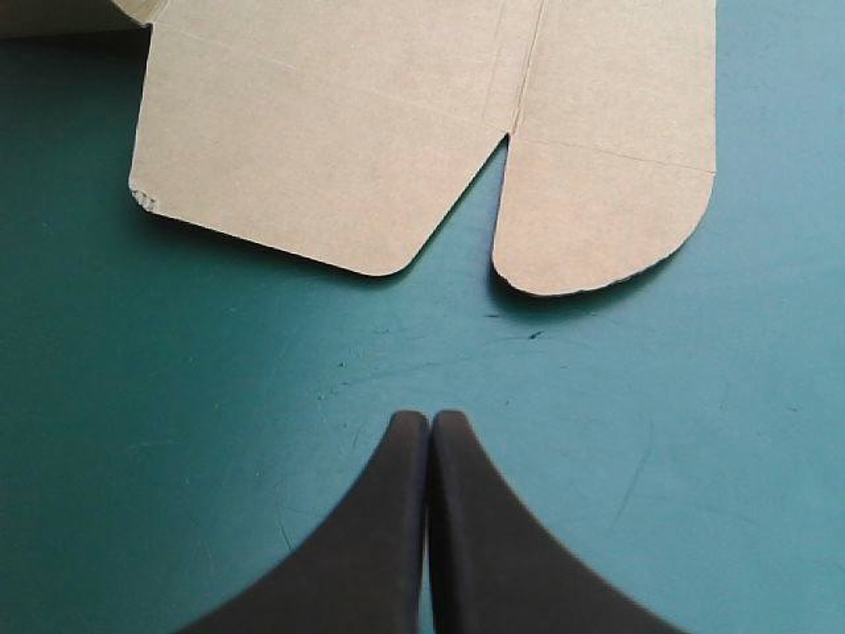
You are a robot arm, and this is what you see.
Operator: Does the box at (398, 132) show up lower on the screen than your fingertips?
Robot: No.
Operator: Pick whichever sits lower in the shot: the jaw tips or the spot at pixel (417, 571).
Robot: The spot at pixel (417, 571) is lower in the shot.
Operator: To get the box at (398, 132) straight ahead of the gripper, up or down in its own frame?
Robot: Move the gripper up.
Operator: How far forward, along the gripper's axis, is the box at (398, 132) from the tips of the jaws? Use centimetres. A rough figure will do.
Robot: Something like 22 cm.
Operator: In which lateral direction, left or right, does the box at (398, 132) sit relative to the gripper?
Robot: I'd say left.
